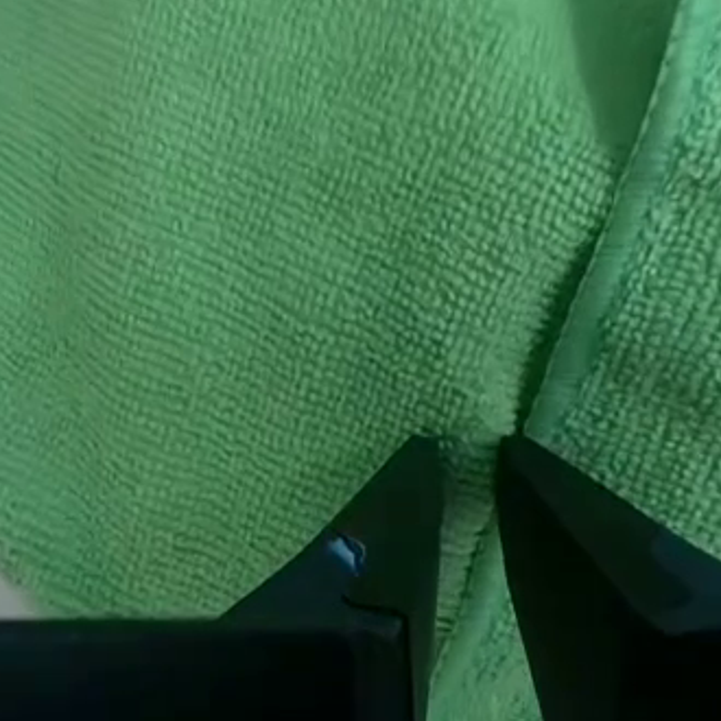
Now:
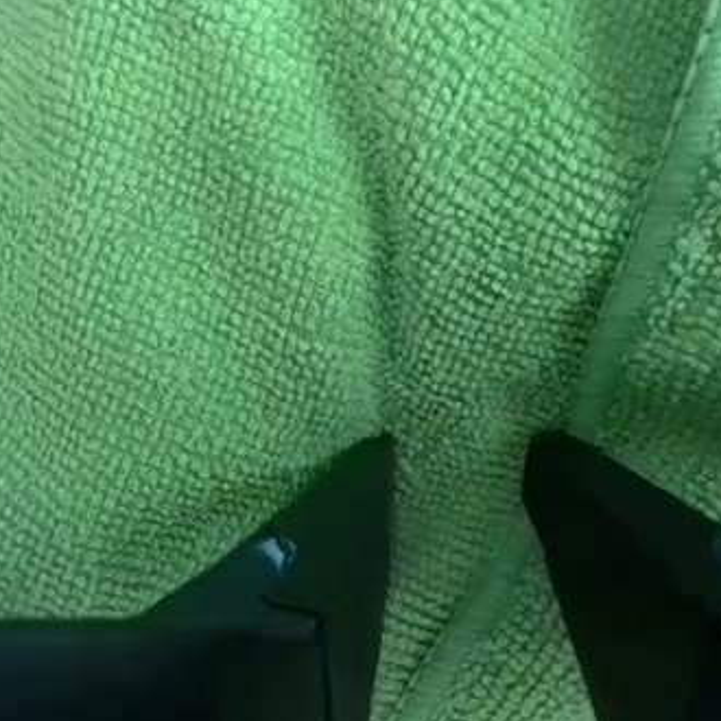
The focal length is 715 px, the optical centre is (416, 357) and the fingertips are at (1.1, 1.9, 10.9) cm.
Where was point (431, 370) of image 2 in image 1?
[444, 352]
